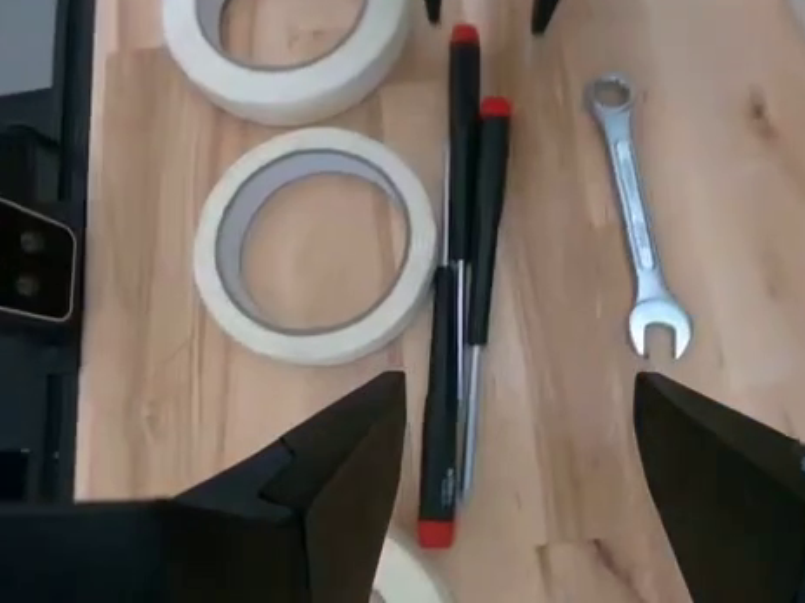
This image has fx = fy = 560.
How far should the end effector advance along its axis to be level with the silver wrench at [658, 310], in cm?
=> 12.0
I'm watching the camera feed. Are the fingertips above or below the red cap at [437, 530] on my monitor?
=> above
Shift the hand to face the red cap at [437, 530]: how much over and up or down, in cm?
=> left by 2.2; down by 10.0
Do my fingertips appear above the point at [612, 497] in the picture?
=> yes
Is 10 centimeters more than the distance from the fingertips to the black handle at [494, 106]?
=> no
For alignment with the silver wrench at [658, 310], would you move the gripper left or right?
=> right
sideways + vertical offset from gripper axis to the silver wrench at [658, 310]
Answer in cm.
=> right by 6.8; down by 3.3
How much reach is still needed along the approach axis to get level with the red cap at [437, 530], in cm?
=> 6.7
